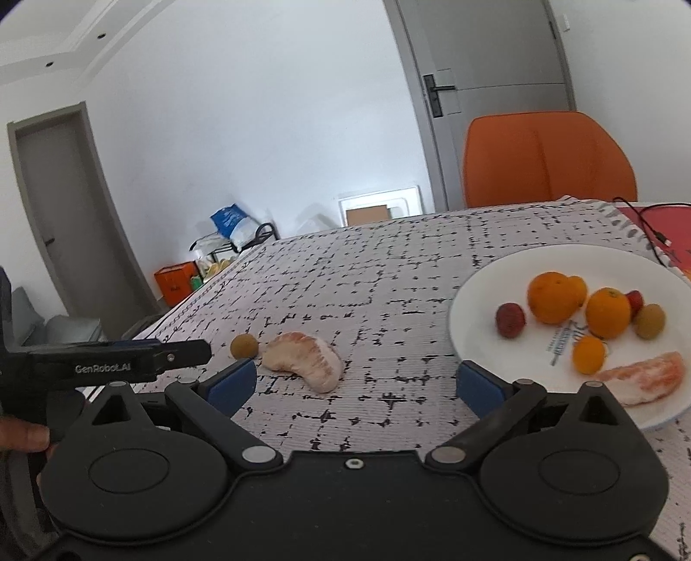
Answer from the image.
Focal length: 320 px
**Question:** Does point (365, 510) appear closer to the camera than point (261, 215) in this picture? (yes/no)
**Answer:** Yes.

**Question:** Along the viewing direction, how far away is point (186, 105) (metres)?
**Answer:** 1.7 m.

**Question:** Tell me the distance from the viewpoint to point (96, 200). In metres, please.
**Answer:** 1.9 m.

**Question:** What is the depth value of point (355, 199) (metres)?
**Answer:** 1.8 m.

**Question:** How far into the scene is point (374, 101), counting from the camera (metres)?
**Answer:** 1.5 m.

**Question:** Tell me how far into the scene point (256, 325) sits, measured from the camera. In metres, please.
**Answer:** 0.3 m.

**Question:** I'd like to know the distance between point (355, 199) and point (261, 215). In metres, please.
**Answer:** 0.6 m.

